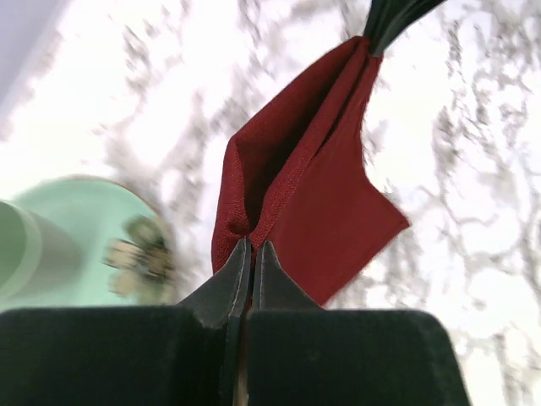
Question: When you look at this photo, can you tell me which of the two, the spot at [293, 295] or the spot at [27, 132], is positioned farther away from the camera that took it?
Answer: the spot at [27, 132]

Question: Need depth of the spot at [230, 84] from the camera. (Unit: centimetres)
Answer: 40.8 centimeters

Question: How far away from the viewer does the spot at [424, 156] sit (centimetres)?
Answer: 41.2 centimeters

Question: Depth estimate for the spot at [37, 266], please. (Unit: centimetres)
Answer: 23.9 centimeters

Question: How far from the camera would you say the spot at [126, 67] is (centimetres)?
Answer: 39.9 centimeters

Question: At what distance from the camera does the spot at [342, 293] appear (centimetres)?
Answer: 36.1 centimeters

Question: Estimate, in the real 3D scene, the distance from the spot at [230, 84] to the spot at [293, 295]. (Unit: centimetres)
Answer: 37.1 centimeters

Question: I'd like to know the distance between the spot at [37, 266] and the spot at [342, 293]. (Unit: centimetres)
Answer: 28.1 centimeters

